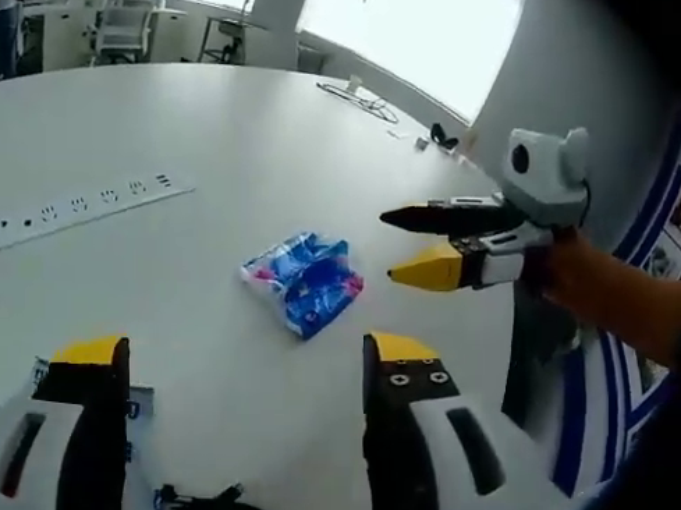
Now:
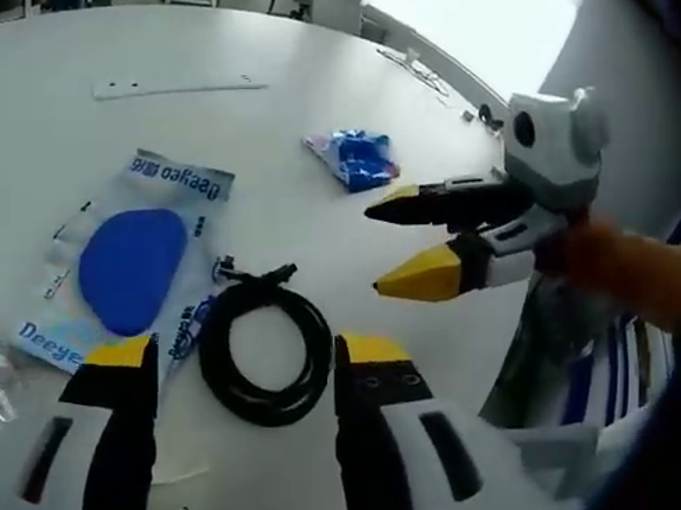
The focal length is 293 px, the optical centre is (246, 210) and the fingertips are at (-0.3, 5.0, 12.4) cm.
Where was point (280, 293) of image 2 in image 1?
[234, 506]
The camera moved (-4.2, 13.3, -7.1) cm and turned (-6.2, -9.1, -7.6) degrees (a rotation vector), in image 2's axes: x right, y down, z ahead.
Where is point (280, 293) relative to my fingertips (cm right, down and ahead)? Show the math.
Match in image 1: (234, 506)
Lens distortion: too large to triangulate
Estimated depth ≈ 22.3 cm
Right of the camera ≈ 2.7 cm
Down from the camera ≈ 6.5 cm
Offset = (right, down, depth) - fingertips = (2.7, 6.5, 22.3) - (-0.3, 5.0, 12.4) = (3.0, 1.5, 9.9) cm
Between the fingers? no
